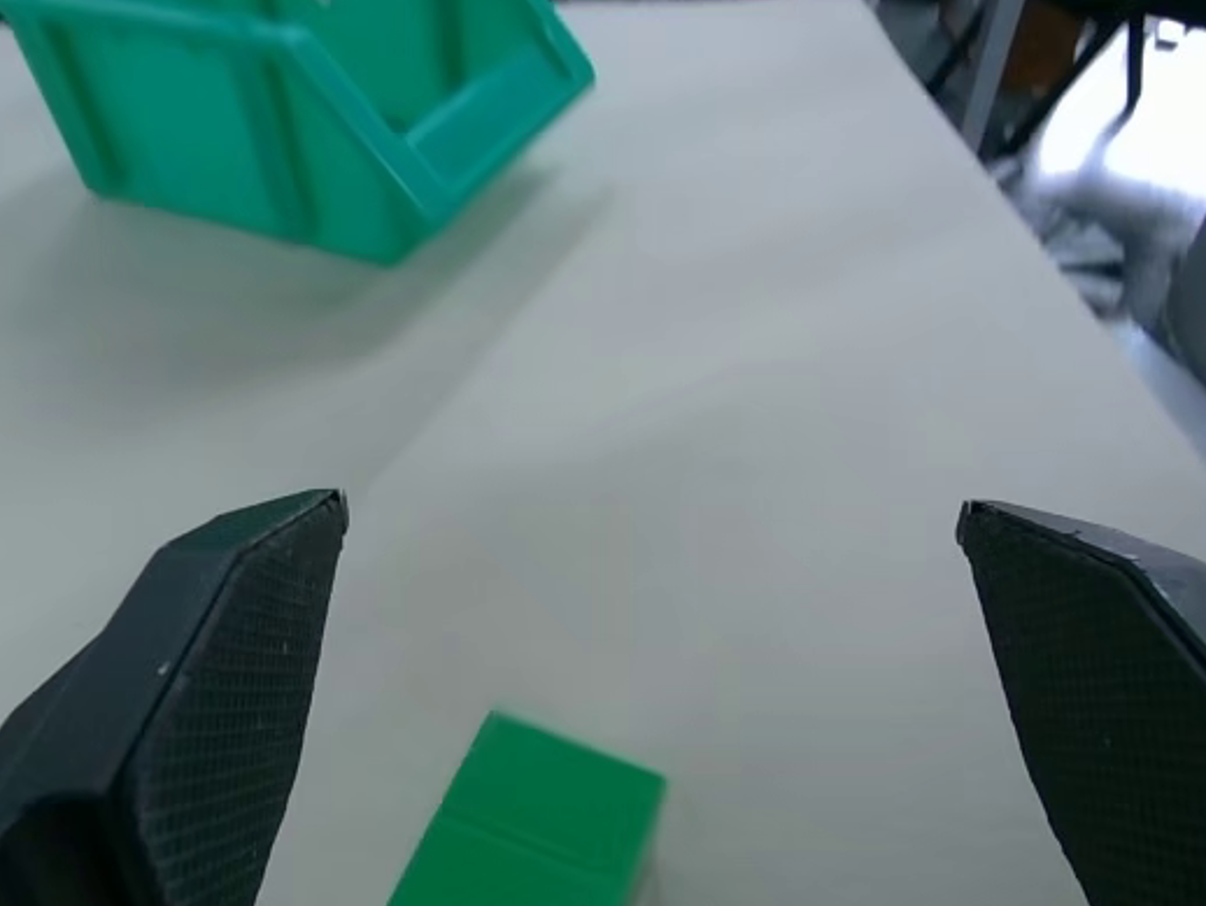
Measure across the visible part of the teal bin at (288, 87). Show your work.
True span ≈ 20.1 cm
Edge pixels: (40, 87), (587, 87)
Span in pixels = 587 − 40 = 547 px
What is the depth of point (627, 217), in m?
0.327
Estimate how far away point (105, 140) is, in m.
0.332
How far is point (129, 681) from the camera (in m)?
0.063
